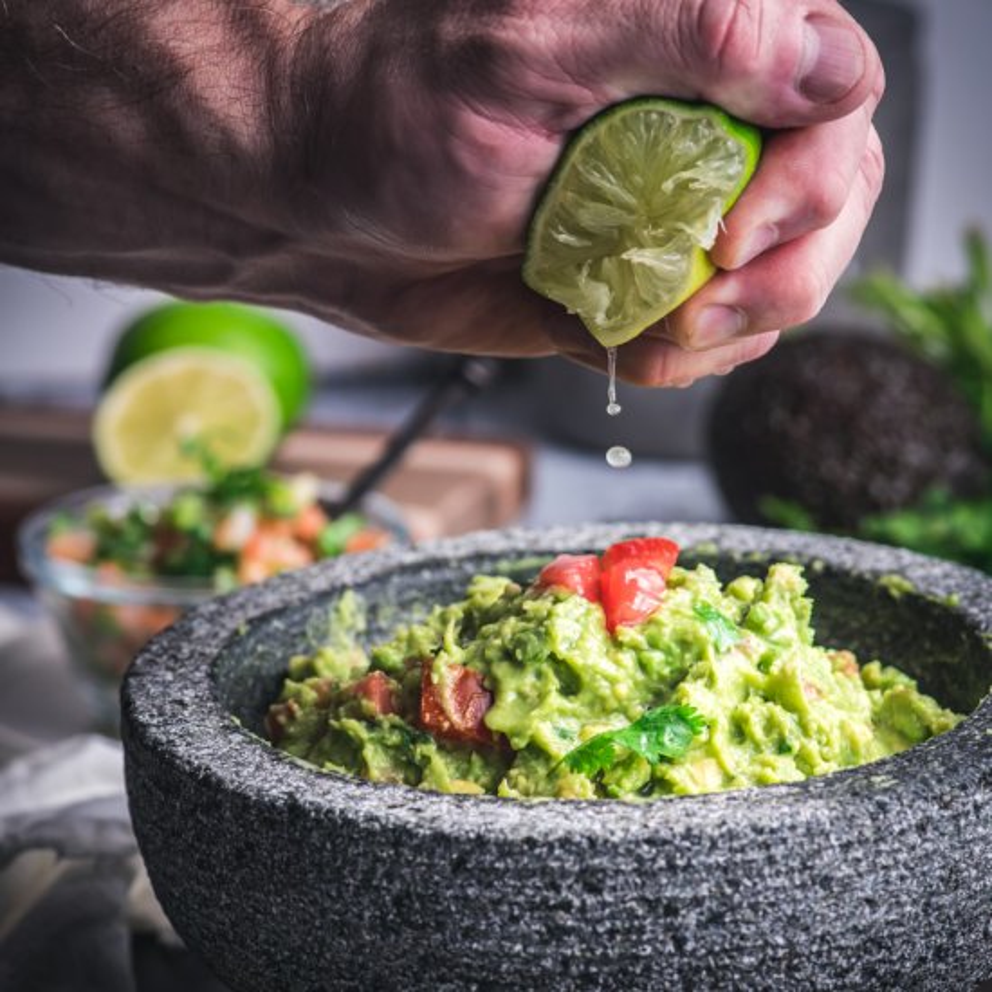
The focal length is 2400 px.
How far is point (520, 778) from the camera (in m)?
0.494
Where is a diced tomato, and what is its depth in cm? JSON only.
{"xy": [455, 706], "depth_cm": 50.5}
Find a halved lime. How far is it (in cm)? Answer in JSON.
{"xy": [637, 211], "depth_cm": 50.9}
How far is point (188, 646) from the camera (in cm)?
54.3
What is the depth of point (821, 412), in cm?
97.4
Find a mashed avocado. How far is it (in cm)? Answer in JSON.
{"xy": [597, 693], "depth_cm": 50.4}
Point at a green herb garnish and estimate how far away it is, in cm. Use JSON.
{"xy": [641, 740], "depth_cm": 48.4}
